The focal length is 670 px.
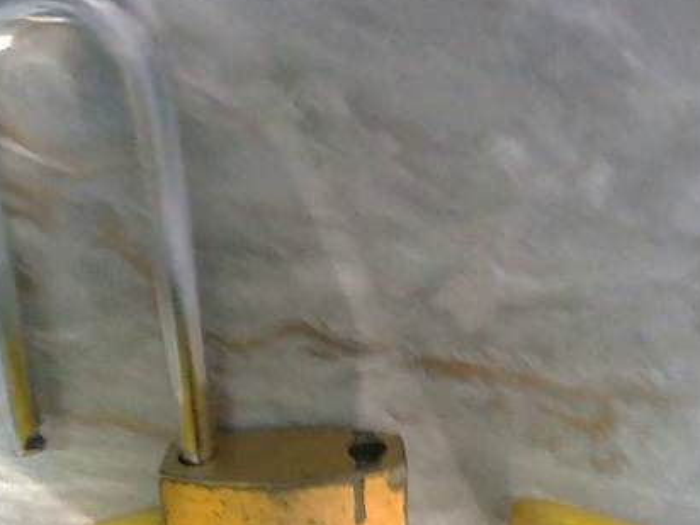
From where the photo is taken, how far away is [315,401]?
0.087 metres

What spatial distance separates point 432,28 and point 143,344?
0.051 meters

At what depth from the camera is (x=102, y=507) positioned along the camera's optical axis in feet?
0.296

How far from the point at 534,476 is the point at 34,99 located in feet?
0.262

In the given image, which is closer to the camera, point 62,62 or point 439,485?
point 62,62

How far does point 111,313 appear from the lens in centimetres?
8.1

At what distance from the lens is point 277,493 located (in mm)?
75

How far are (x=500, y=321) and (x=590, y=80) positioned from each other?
0.030 metres

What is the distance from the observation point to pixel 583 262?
82 mm

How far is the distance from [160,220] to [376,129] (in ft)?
0.089

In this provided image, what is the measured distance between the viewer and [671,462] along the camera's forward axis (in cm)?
9.3

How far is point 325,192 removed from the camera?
0.255 feet

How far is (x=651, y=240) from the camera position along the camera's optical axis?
0.082 meters

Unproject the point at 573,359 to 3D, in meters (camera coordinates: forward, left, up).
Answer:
(0.087, -0.029, -0.013)

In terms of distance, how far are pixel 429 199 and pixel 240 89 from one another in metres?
0.025

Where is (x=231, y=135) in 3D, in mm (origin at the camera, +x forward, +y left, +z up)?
(75, 13, 14)

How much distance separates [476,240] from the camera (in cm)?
8.1

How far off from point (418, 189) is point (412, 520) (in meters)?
0.048

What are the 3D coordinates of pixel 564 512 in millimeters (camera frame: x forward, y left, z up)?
(85, -28, -32)
